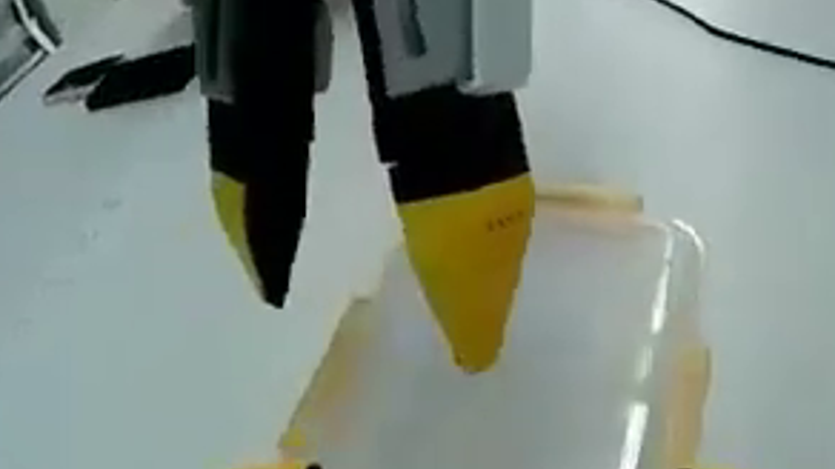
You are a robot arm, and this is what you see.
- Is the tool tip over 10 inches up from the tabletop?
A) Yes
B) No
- B
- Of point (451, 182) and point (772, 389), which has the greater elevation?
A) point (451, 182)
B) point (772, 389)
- A
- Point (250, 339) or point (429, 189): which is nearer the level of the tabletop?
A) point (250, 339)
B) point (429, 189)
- A
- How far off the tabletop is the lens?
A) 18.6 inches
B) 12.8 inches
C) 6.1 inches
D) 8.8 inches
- D
